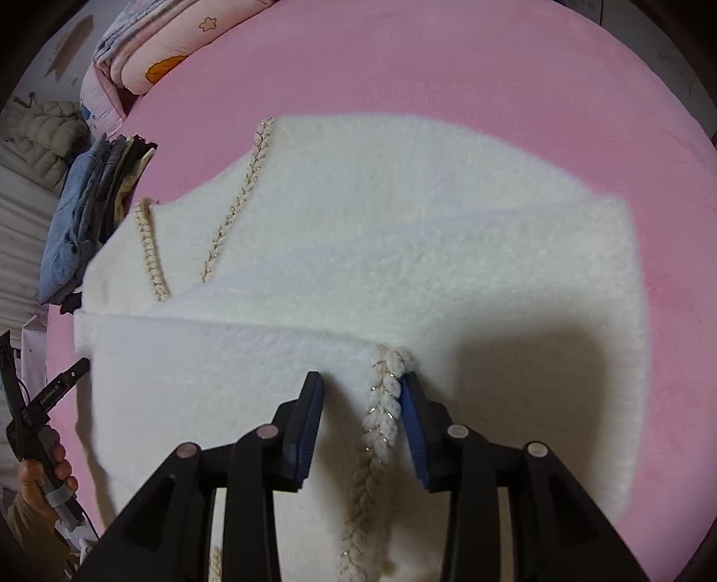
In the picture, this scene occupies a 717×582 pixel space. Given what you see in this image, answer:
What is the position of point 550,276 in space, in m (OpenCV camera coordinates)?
(0.080, -0.013, 0.094)

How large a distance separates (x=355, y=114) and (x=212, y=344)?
173mm

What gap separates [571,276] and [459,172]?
7.5cm

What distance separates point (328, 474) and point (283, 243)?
0.12 meters

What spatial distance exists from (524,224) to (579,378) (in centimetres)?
7.2

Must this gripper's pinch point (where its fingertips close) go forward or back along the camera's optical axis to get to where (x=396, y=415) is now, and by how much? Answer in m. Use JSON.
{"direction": "back", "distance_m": 0.025}

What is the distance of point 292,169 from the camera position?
15.3 cm

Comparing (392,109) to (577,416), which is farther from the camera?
(392,109)

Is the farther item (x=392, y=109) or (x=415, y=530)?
(x=392, y=109)

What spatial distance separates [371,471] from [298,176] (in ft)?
0.54

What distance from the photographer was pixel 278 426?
8.3cm

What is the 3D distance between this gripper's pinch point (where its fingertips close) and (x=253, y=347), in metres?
0.06

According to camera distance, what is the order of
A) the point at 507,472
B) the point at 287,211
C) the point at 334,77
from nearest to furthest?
the point at 507,472 → the point at 287,211 → the point at 334,77

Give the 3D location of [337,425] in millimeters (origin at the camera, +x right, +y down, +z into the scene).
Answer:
(-10, 53, 114)

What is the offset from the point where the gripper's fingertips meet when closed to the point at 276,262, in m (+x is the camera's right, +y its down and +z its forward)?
(-0.046, -0.062, 0.014)

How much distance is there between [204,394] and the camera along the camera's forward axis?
0.467ft

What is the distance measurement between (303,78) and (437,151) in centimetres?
20.0

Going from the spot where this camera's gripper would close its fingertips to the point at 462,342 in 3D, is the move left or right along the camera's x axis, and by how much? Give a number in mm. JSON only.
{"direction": "right", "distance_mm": 41}

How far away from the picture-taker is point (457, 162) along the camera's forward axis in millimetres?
122

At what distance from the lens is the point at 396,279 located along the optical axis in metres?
0.12

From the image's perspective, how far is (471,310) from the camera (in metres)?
0.10

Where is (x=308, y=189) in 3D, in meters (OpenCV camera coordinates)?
(-0.030, -0.069, 0.146)

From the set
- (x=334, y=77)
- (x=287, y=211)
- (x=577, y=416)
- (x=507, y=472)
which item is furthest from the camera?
(x=334, y=77)

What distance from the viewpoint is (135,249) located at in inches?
8.05

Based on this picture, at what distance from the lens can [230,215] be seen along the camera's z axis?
0.545 feet

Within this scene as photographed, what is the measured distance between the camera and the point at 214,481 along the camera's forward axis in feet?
0.21
